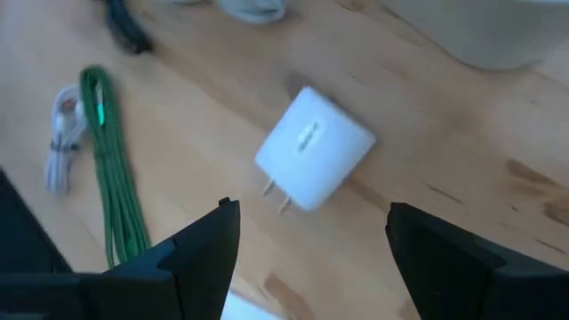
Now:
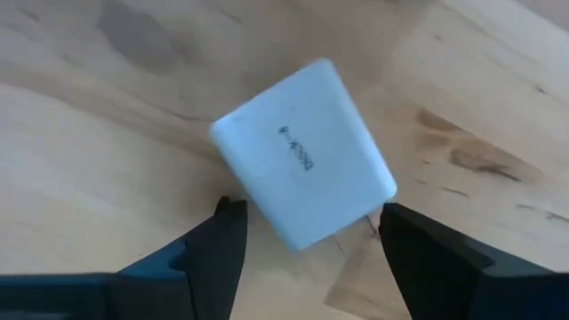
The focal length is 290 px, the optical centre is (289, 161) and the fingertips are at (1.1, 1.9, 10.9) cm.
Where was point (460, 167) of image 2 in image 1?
[554, 220]
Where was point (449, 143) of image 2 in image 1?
[544, 196]
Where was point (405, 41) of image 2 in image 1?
[497, 103]
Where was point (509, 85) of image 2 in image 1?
out of view
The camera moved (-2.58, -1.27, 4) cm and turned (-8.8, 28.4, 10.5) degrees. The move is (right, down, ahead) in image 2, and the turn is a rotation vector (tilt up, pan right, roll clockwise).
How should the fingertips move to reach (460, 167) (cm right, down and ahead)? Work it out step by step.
In image 1: (554, 220)
Lens distortion: small
Without the rotation = (554, 220) rotated by (8.8, -28.4, -10.5) degrees = (362, 140)
Parallax in x = 362 − 460 = -98 px
Pixels from centre = 362 − 289 = 73 px
Depth = (focal length × move right − pixels from centre × move ahead) ÷ parallax = (290 × (-2.58) − 73 × 4) ÷ (-98) = (-748.2 − 292) ÷ (-98) = -1040.2 ÷ (-98) = 10.6 cm
Right of the camera = (x − centre x) × depth ÷ focal length = (460 − 289) × 10.6 ÷ 290 = 6.3 cm
Down from the camera = (y − centre y) × depth ÷ focal length = (167 − 161) × 10.6 ÷ 290 = 0.2 cm
From the fingertips = (right, down, depth) − fingertips = (6.3, 0.2, 10.6) − (1.1, 1.9, 10.9) = (5.2, -1.7, -0.3) cm
Between the fingers? no
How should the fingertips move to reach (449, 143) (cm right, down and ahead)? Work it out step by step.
In image 1: (544, 196)
Lens distortion: small
Without the rotation = (544, 196) rotated by (8.8, -28.4, -10.5) degrees = (354, 123)
Parallax in x = 354 − 449 = -95 px
Pixels from centre = 354 − 289 = 65 px
Depth = (focal length × move right − pixels from centre × move ahead) ÷ parallax = (290 × (-2.58) − 65 × 4) ÷ (-95) = (-748.2 − 260) ÷ (-95) = -1008.2 ÷ (-95) = 10.6 cm
Right of the camera = (x − centre x) × depth ÷ focal length = (449 − 289) × 10.6 ÷ 290 = 5.8 cm
Down from the camera = (y − centre y) × depth ÷ focal length = (143 − 161) × 10.6 ÷ 290 = -0.7 cm
From the fingertips = (right, down, depth) − fingertips = (5.8, -0.7, 10.6) − (1.1, 1.9, 10.9) = (4.7, -2.6, -0.3) cm
Between the fingers? no
